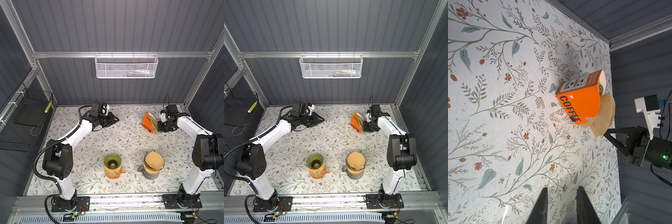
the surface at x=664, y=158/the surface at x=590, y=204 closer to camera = the surface at x=590, y=204
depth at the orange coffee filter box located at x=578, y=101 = 337 mm
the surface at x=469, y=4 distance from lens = 227 mm
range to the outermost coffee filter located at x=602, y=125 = 351 mm
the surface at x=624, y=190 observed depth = 706 mm
